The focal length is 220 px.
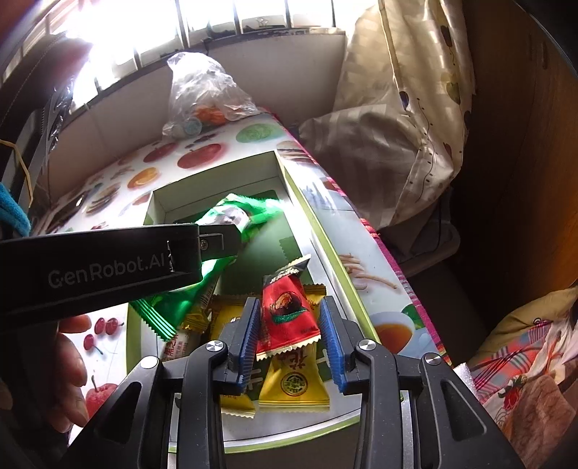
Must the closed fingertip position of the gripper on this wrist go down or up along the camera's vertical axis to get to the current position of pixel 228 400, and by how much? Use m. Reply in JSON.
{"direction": "down", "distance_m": 0.052}

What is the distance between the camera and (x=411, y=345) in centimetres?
12.1

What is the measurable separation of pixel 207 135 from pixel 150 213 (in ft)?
0.96

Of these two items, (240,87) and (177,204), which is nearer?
(177,204)

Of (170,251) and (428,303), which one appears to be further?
(428,303)

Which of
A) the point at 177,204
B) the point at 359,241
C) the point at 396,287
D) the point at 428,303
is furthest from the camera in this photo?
the point at 428,303

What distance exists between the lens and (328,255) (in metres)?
0.15

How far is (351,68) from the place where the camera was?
445 mm

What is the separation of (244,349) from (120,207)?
0.34 meters

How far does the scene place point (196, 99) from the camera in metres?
0.36

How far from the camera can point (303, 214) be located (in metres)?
0.19

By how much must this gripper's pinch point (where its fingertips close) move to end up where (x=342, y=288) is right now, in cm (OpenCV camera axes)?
(3.2, -1.0, 0.4)

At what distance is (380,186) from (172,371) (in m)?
0.52

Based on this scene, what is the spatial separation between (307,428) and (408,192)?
0.47 meters

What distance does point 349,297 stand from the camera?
0.408ft

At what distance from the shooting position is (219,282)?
170 mm

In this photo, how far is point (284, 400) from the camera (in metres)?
0.10

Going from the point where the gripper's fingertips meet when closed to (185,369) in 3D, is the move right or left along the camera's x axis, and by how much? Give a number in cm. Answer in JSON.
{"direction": "left", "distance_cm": 3.7}

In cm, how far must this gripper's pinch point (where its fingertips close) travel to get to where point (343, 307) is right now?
3.8

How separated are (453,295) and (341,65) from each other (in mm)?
827

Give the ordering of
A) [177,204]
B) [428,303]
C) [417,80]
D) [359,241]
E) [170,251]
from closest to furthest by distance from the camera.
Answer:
1. [170,251]
2. [359,241]
3. [177,204]
4. [417,80]
5. [428,303]

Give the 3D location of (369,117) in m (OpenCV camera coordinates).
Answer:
(0.190, -0.300, 0.433)

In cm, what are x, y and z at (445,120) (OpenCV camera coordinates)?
(34.2, -27.3, 33.5)

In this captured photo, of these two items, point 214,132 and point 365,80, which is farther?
point 365,80

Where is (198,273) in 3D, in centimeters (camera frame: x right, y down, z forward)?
(-2.8, 0.9, 6.5)

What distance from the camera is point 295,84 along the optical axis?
0.51 m

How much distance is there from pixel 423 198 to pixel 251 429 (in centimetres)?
50.2
